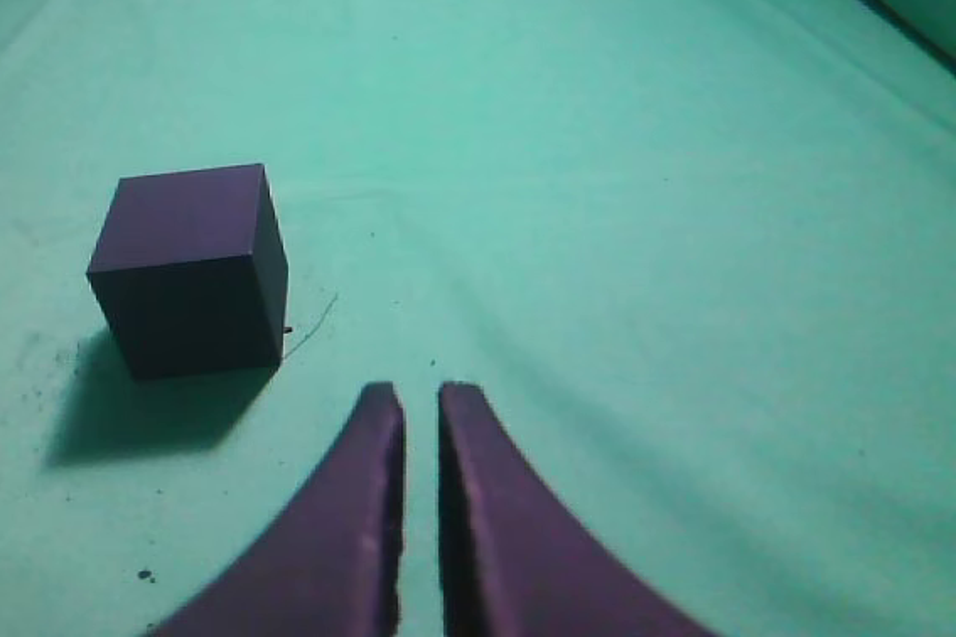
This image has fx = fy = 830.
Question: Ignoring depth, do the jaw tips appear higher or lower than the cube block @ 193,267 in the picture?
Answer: lower

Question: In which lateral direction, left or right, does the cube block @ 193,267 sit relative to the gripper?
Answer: left

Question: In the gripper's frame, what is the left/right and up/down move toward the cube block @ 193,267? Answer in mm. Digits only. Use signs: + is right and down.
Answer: (-68, 55)

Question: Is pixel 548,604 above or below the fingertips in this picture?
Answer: below

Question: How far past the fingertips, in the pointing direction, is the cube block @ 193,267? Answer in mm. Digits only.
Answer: 134

